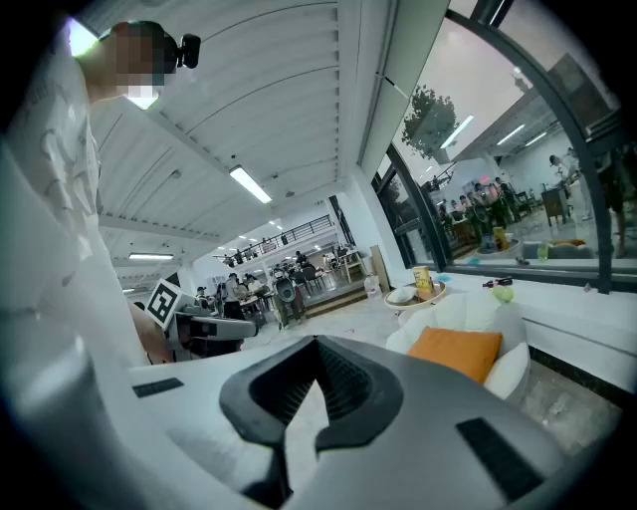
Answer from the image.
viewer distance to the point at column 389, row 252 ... 254.1 cm.
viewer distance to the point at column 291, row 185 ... 312.0 cm.
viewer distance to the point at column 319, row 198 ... 370.8 cm.
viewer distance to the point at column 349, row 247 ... 417.2 cm.
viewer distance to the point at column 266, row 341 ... 257.6 cm.
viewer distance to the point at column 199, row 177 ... 177.0 cm.
